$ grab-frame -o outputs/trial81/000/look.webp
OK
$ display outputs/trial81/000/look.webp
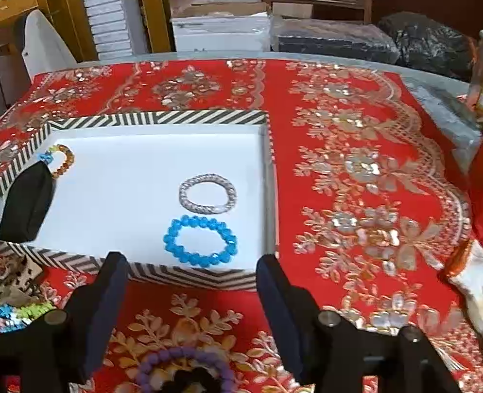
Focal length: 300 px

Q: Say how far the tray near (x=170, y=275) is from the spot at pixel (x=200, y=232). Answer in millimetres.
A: 64
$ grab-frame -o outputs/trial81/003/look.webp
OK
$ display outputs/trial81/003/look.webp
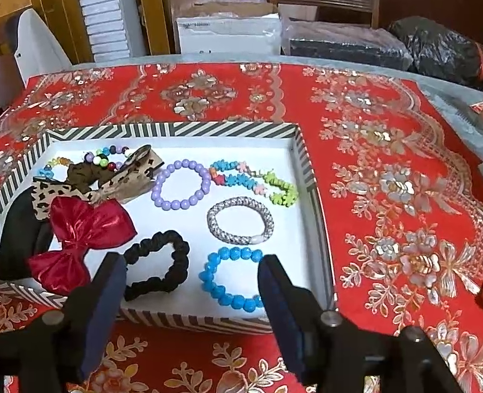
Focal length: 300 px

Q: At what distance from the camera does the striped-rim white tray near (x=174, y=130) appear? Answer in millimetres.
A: 341
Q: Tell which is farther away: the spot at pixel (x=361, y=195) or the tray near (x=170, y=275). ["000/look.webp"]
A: spot at pixel (x=361, y=195)
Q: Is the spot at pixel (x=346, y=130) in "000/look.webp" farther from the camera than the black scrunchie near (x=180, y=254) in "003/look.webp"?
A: yes
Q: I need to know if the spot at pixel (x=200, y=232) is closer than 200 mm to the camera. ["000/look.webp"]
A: no
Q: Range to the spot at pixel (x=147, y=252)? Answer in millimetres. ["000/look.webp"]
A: 263
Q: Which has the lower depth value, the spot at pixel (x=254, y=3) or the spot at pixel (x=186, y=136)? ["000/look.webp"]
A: spot at pixel (x=186, y=136)
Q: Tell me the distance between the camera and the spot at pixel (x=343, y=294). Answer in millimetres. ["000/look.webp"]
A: 238
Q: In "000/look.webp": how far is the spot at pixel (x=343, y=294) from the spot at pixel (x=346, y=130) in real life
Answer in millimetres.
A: 250
